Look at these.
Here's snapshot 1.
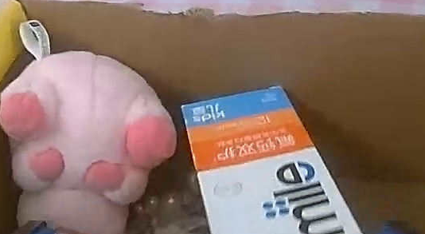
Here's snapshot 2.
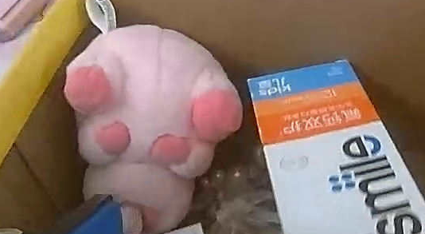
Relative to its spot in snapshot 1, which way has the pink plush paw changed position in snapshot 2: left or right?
right

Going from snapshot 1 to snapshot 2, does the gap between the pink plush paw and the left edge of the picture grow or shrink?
grow

